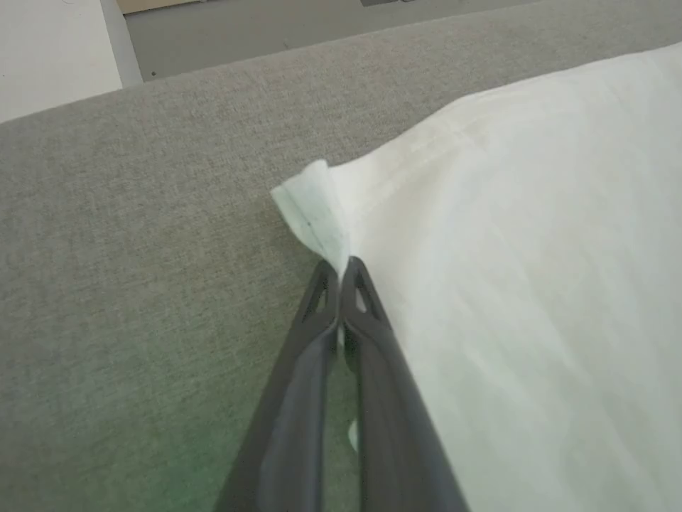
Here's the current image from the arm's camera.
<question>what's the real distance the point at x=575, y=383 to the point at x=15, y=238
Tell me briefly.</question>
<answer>That's roughly 18.5 cm.</answer>
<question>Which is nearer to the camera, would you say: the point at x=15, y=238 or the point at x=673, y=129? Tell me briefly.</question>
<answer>It looks like the point at x=15, y=238 is nearer.</answer>
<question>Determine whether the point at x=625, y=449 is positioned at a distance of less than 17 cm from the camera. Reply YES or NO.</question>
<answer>YES</answer>
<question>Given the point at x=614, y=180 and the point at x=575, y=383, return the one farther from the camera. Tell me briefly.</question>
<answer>The farther one is the point at x=614, y=180.</answer>
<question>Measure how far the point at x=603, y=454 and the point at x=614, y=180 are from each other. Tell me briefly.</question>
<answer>I get 9.7 cm.</answer>
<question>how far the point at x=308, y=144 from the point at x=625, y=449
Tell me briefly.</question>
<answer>Roughly 14.3 cm in a straight line.</answer>
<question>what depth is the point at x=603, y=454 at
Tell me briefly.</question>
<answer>Roughly 10.7 cm from the viewpoint.</answer>
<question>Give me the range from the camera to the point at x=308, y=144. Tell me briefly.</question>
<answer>It's 12.8 cm away.</answer>
